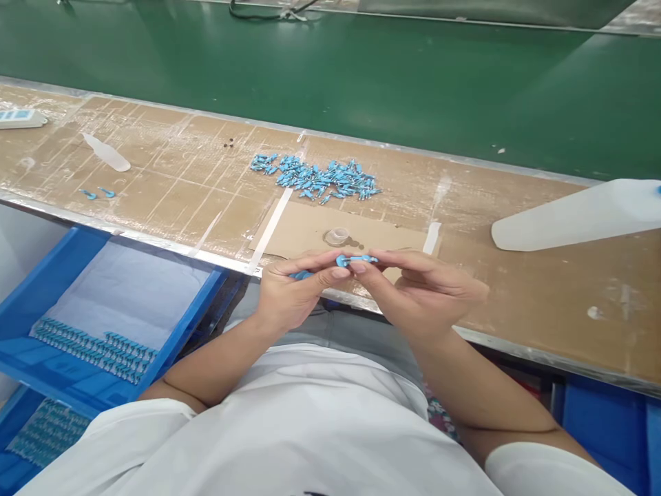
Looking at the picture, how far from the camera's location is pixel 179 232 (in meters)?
0.340

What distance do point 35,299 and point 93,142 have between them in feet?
1.767

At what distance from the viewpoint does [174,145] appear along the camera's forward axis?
39.6 centimetres

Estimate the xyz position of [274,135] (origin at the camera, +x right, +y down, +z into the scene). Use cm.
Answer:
(-11.9, -32.5, 45.5)

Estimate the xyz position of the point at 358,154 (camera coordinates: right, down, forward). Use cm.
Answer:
(5.1, -25.0, 47.7)

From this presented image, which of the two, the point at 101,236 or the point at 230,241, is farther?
the point at 101,236

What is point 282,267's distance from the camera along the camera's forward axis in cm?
22.6

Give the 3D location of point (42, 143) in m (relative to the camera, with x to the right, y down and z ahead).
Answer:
(-0.645, -0.322, 0.311)

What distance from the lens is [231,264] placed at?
0.346 metres

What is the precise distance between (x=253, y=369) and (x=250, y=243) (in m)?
0.253

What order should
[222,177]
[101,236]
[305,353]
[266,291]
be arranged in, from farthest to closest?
[101,236]
[222,177]
[305,353]
[266,291]

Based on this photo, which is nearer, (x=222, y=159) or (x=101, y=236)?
(x=222, y=159)

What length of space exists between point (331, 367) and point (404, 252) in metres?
0.261

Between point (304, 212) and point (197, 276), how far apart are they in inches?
15.11

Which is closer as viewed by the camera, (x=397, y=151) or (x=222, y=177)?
(x=222, y=177)

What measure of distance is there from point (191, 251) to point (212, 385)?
0.850ft

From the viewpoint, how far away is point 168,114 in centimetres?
41.2

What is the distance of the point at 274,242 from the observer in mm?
369

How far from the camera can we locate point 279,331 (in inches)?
9.13

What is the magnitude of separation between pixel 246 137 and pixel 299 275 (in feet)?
1.430

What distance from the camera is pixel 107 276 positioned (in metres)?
0.449

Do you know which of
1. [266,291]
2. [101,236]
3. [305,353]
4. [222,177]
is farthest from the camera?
[101,236]

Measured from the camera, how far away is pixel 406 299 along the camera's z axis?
212 millimetres
